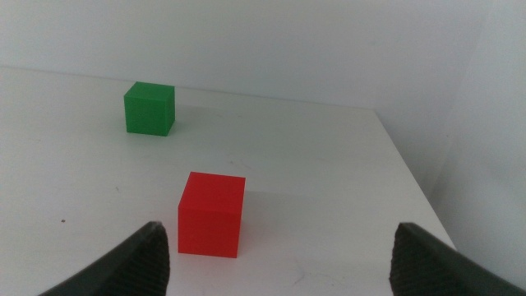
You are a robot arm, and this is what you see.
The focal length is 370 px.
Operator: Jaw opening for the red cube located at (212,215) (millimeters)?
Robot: 51 mm
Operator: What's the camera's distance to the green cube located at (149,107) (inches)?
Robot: 18.6 in
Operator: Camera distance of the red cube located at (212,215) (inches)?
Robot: 11.7 in
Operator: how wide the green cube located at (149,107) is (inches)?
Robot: 2.5 in
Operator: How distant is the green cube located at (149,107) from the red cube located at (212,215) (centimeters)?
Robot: 22.8 cm
